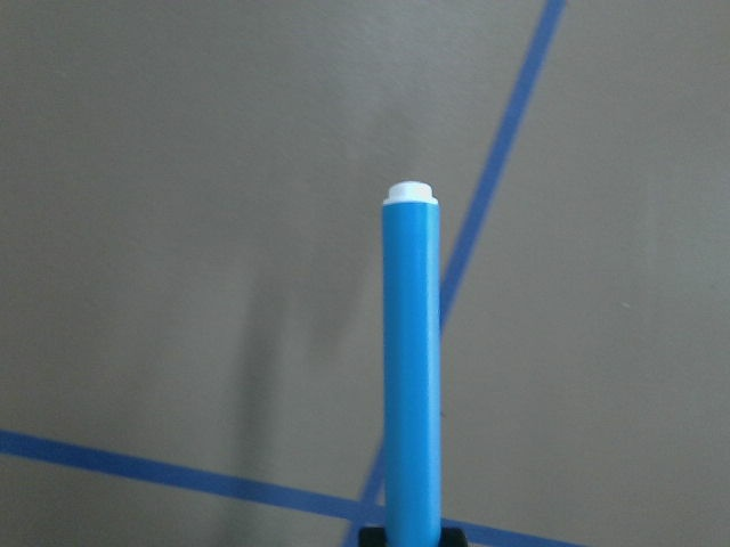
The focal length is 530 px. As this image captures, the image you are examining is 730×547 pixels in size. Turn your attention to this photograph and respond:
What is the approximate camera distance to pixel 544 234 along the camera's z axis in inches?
10.65

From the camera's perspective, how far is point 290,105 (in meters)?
0.235

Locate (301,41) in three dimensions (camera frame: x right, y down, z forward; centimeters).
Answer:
(-2.8, -10.3, 23.4)

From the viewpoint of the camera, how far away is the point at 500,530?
0.914 feet

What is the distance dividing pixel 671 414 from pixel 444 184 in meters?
0.190

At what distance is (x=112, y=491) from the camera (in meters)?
0.229

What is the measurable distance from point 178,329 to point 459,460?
6.03 inches

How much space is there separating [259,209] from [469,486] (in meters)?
0.176

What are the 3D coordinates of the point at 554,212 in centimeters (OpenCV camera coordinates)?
(9.8, -3.1, 27.1)

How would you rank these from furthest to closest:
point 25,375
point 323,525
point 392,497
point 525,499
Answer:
point 525,499 > point 323,525 > point 25,375 > point 392,497

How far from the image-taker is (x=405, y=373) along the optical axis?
0.131 metres

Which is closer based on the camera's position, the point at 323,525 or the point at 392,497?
the point at 392,497

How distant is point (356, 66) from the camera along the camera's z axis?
0.241 m

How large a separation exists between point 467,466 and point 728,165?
222mm

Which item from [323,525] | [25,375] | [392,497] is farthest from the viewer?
[323,525]

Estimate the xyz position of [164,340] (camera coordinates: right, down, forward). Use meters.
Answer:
(-0.088, 0.030, 0.230)

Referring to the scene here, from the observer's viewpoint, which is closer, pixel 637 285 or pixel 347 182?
pixel 347 182

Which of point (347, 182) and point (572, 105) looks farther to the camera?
point (572, 105)

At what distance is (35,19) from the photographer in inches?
8.21

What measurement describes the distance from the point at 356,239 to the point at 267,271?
4.4cm

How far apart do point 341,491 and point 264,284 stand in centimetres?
10.8

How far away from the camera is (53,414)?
0.221 metres

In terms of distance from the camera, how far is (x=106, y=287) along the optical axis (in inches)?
8.76
